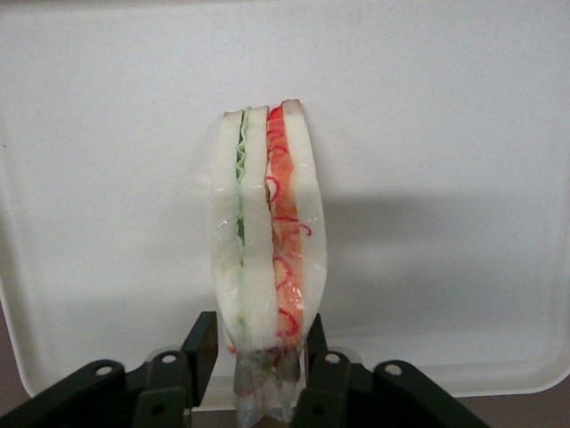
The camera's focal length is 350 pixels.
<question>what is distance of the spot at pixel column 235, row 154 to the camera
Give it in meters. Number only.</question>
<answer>0.165</answer>
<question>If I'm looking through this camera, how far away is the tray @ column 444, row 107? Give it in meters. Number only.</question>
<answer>0.203</answer>
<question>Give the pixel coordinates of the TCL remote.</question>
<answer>Can't see any TCL remote.</answer>
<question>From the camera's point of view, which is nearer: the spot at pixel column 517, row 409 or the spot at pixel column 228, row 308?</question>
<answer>spot at pixel column 228, row 308</answer>
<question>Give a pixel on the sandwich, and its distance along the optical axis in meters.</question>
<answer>column 267, row 232, 0.144 m</answer>
